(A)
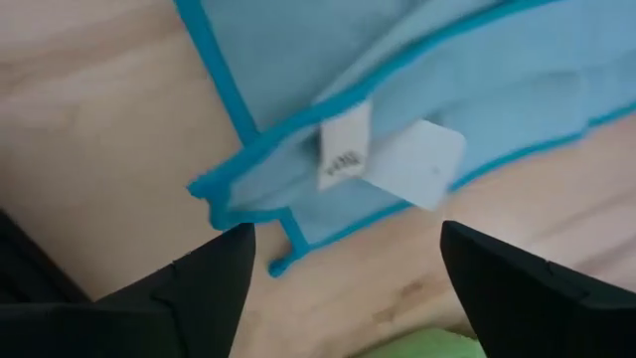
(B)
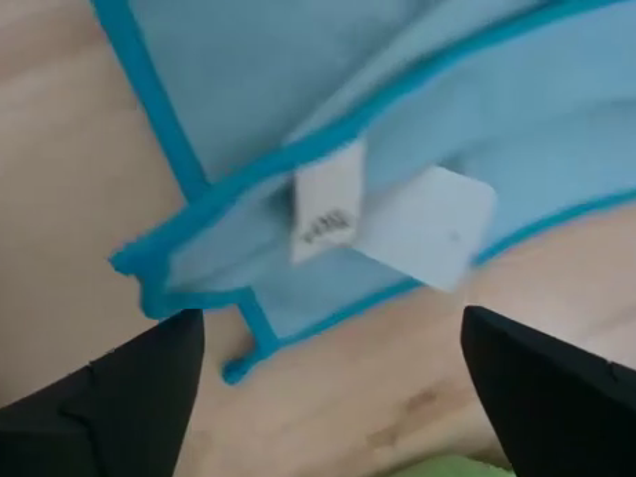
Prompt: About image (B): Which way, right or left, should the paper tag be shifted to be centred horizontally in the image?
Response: Left

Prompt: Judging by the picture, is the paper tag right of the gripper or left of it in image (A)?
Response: Right

